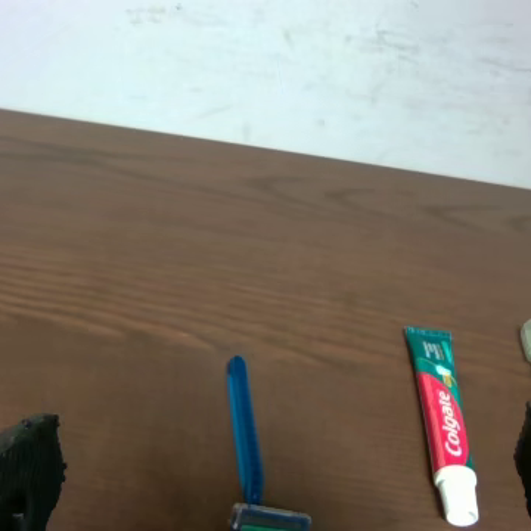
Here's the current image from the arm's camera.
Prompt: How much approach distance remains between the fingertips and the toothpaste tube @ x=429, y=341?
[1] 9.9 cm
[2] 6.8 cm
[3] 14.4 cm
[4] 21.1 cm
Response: 4

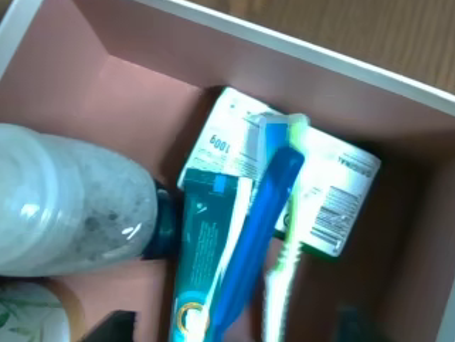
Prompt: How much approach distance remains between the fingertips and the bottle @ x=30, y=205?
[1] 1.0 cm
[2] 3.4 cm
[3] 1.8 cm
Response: 2

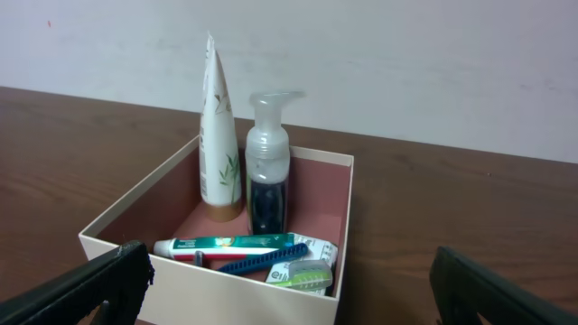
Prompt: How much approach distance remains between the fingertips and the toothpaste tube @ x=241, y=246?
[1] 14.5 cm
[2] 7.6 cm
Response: 1

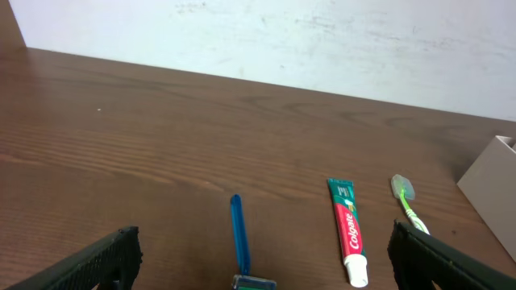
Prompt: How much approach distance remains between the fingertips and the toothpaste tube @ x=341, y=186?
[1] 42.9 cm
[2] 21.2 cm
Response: 2

